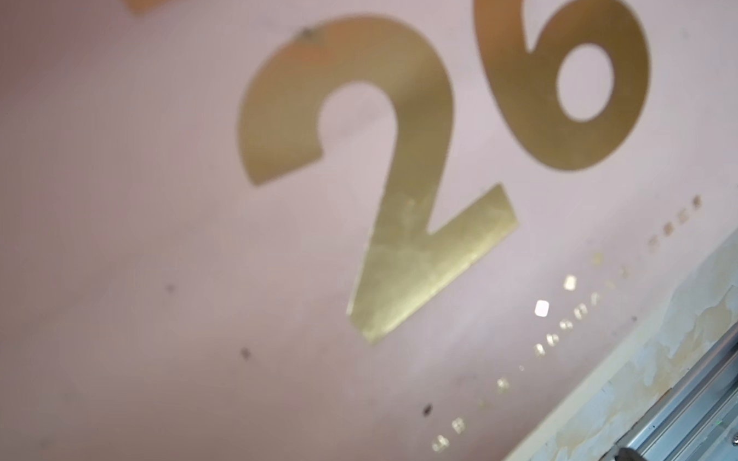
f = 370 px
Out of pixel (583, 445) and pixel (712, 389), closest to the camera is pixel (583, 445).
The distance from the camera to pixel (690, 355) is 191 millimetres.
Straight-line distance, pixel (712, 389) to pixel (640, 411): 70 millimetres.
The distance from pixel (656, 432) to pixel (625, 405) is 41 millimetres.
